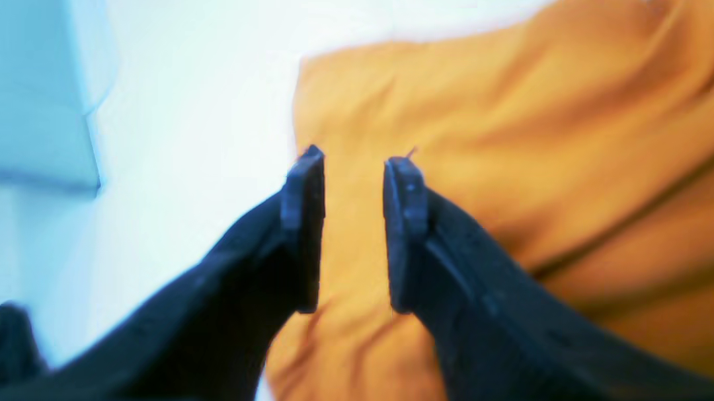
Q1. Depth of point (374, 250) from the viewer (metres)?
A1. 0.21

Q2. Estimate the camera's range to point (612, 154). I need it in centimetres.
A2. 16

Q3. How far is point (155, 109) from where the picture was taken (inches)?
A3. 14

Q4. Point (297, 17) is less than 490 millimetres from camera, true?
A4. yes

